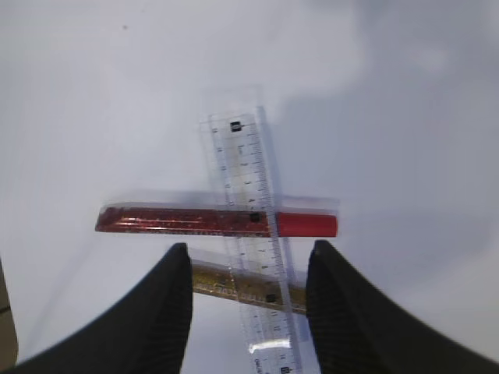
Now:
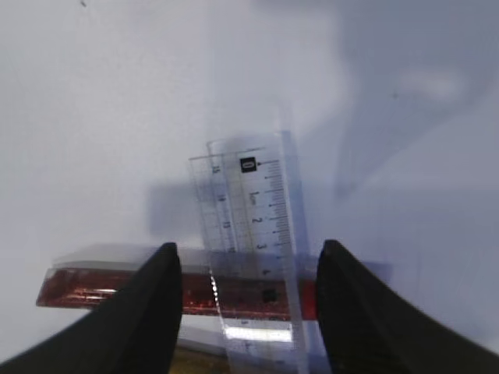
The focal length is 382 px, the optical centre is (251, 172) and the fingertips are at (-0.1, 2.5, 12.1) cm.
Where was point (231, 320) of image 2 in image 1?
[229, 237]
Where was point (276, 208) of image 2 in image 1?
[256, 155]
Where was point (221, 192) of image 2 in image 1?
[219, 146]
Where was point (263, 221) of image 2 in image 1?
[248, 165]
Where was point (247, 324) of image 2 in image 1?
[241, 239]
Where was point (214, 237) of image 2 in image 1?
[216, 176]
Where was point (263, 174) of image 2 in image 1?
[246, 133]
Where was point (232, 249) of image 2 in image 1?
[228, 185]
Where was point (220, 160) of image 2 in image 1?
[217, 124]
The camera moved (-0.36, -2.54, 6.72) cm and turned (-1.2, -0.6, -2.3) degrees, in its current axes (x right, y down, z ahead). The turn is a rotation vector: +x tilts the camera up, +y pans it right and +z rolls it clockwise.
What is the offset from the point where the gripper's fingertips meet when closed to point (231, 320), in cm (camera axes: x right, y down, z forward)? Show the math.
Same point in image 1: (229, 237)
Lens distortion: small
Without the rotation = (229, 237) rotated by (1.2, 0.6, 2.3) degrees = (231, 228)
Shift in y = 228 - 320 = -92 px
Pixels from centre = 228 - 172 = 56 px
Depth = (focal length * move down - pixels from centre * move ahead) / shift = (382 * (-2.54) - 56 * 6.72) / (-92) = (-970.28 - 376.32) / (-92) = -1346.6 / (-92) = 14.6 cm
Right of the camera = (x - centre x) * depth / focal length = (231 - 251) * 14.6 / 382 = -0.8 cm
Down from the camera = (y - centre y) * depth / focal length = (320 - 172) * 14.6 / 382 = 5.7 cm
Offset = (right, down, depth) - fingertips = (-0.8, 5.7, 14.6) - (-0.1, 2.5, 12.1) = (-0.7, 3.2, 2.5) cm
If I closed now, would that point be between the fingertips? no
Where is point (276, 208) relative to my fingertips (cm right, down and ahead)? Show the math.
Same point in image 1: (256, 155)
Lens distortion: small
Without the rotation = (256, 155) rotated by (1.2, 0.6, 2.3) degrees = (261, 147)
Shift in y = 147 - 208 = -61 px
Pixels from centre = 147 - 172 = -25 px
Depth = (focal length * move down - pixels from centre * move ahead) / shift = (382 * (-2.54) - (-25) * 6.72) / (-61) = (-970.28 - (-168)) / (-61) = -802.28 / (-61) = 13.2 cm
Right of the camera = (x - centre x) * depth / focal length = (276 - 251) * 13.2 / 382 = 0.9 cm
Down from the camera = (y - centre y) * depth / focal length = (208 - 172) * 13.2 / 382 = 1.2 cm
Offset = (right, down, depth) - fingertips = (0.9, 1.2, 13.2) - (-0.1, 2.5, 12.1) = (1.0, -1.3, 1.1) cm
If I closed now, would that point be between the fingertips? maybe
